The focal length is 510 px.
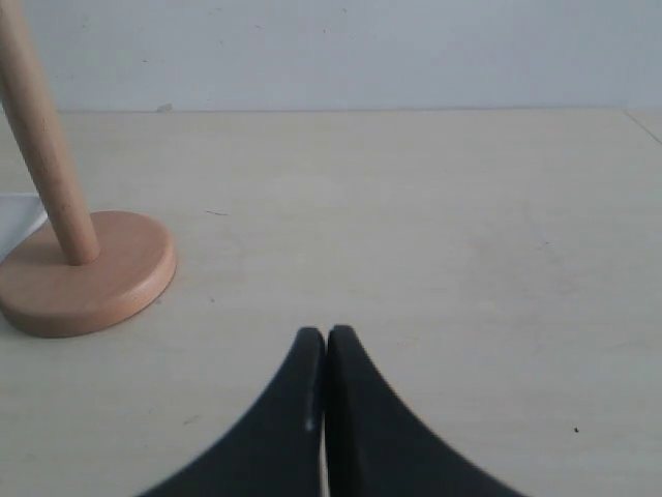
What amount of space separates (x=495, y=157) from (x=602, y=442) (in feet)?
1.123

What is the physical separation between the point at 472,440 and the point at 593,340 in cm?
12.3

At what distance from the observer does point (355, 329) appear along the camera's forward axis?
0.359m

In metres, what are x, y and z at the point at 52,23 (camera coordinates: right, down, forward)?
(-0.331, -0.242, 0.613)

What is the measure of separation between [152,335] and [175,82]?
404mm

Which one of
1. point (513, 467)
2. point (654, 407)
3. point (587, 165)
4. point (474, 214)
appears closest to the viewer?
point (513, 467)

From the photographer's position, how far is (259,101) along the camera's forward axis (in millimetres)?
672

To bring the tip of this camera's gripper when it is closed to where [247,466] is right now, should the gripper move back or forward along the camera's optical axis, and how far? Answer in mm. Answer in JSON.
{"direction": "back", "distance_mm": 55}

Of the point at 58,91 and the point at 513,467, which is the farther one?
the point at 58,91

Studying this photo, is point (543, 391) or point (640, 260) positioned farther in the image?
point (640, 260)

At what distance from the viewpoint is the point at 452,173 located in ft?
1.770

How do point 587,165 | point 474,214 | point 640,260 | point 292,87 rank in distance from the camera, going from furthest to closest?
1. point 292,87
2. point 587,165
3. point 474,214
4. point 640,260

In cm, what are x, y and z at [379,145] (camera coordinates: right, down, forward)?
(5.8, -9.5, 59.6)

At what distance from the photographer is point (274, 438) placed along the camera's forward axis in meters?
0.072

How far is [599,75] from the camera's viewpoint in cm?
64.6

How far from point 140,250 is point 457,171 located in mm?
327

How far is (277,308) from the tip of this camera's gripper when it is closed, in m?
0.262

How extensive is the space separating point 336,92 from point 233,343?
409 mm

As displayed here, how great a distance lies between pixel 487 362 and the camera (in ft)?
1.096

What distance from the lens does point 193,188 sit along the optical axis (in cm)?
52.1

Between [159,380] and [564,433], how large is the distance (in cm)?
24.4

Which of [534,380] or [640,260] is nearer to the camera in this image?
[534,380]

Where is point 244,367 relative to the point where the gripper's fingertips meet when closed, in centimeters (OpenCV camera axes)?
(-5.5, 6.0, 21.3)

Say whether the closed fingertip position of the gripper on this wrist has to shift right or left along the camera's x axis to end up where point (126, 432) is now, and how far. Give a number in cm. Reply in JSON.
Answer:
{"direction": "left", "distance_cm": 11.7}

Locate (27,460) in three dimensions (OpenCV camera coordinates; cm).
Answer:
(-16.7, 12.9, 28.4)

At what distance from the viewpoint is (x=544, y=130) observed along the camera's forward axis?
24.35 inches

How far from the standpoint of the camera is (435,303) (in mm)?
379
